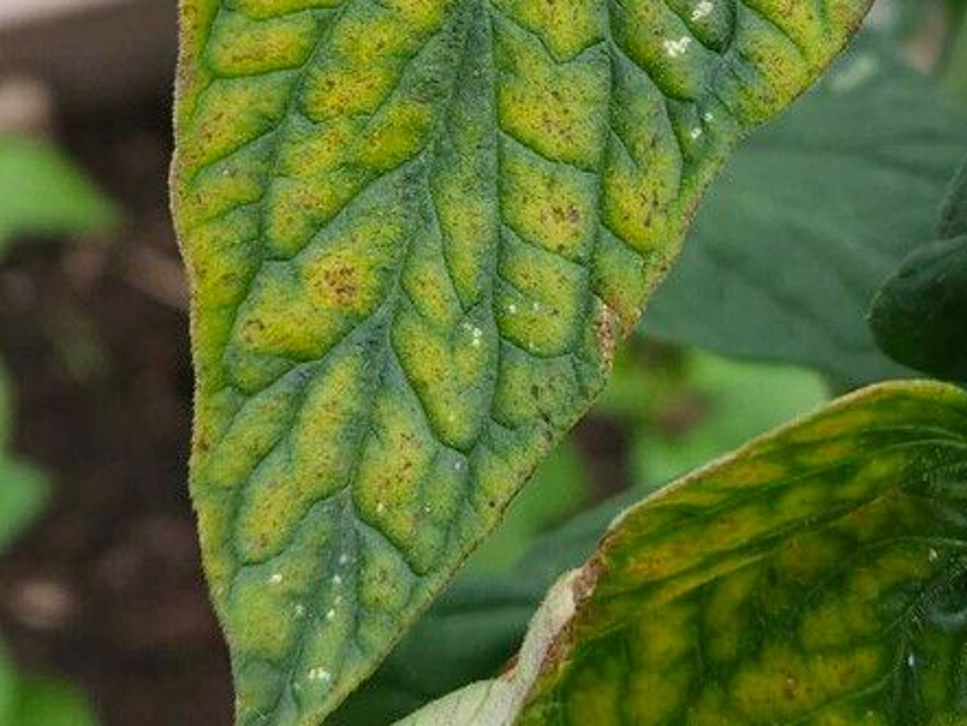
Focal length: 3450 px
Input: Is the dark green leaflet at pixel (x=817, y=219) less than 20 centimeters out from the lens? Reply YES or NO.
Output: NO
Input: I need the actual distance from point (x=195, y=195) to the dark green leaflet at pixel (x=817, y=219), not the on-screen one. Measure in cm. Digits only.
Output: 13.4
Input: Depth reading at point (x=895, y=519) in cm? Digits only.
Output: 29.1
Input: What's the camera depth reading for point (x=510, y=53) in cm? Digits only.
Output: 28.3
